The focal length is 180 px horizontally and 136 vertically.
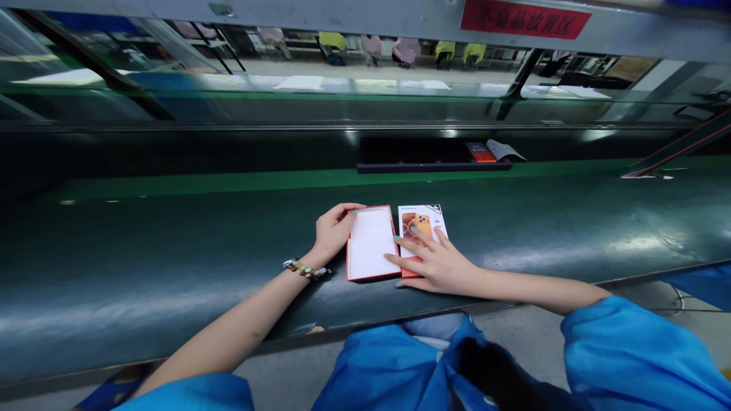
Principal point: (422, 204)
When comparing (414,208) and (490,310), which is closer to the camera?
(414,208)

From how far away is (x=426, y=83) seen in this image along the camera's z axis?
45.57 inches

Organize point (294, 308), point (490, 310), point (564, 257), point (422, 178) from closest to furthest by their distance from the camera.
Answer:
point (294, 308) < point (564, 257) < point (422, 178) < point (490, 310)

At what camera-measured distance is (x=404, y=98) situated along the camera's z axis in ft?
3.614

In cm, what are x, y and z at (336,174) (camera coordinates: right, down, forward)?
(-24.9, -11.6, 51.7)

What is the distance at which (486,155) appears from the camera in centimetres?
60.8

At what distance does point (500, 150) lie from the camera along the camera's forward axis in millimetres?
643

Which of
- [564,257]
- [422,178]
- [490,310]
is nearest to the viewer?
[564,257]

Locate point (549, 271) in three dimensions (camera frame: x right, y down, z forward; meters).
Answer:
(0.263, 0.186, 0.369)

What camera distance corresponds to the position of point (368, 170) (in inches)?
20.09

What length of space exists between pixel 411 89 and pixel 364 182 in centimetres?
102.9

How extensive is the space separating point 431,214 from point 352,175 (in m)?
0.295

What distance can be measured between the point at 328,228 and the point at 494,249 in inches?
13.37

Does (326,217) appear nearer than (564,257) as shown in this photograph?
Yes

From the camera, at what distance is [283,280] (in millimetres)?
268

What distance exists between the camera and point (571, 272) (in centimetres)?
37.2

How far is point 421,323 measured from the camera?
39.4 cm

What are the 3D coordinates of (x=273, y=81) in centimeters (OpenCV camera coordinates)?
(-82.8, -90.1, 98.5)

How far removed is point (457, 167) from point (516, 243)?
0.317m

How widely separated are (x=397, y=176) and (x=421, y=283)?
0.366m

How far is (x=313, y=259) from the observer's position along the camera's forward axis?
29.4 cm

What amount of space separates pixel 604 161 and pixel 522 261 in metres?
0.659
